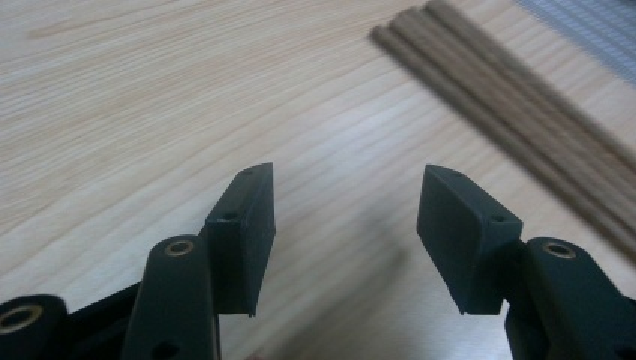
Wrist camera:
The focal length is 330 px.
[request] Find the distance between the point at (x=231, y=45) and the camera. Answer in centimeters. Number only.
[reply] 16
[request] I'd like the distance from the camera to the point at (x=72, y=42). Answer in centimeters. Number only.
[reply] 15
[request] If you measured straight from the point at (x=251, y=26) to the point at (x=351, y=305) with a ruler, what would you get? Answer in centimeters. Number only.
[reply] 14
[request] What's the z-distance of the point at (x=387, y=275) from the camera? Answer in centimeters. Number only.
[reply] 11
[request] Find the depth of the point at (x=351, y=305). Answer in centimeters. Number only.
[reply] 10
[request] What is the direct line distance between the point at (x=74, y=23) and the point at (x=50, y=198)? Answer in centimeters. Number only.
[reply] 10
